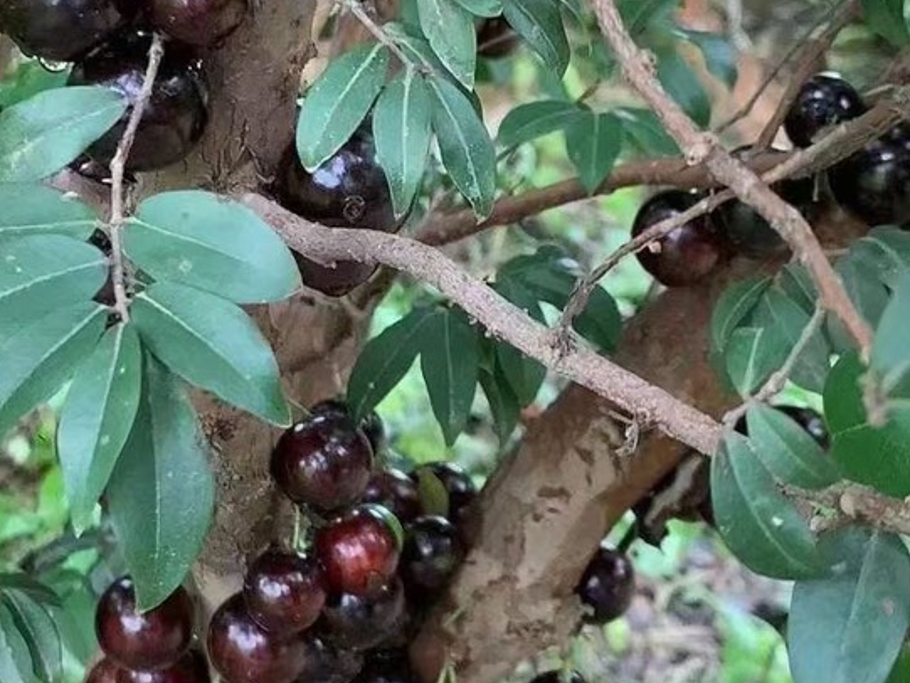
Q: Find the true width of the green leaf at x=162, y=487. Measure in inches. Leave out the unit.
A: 0.6
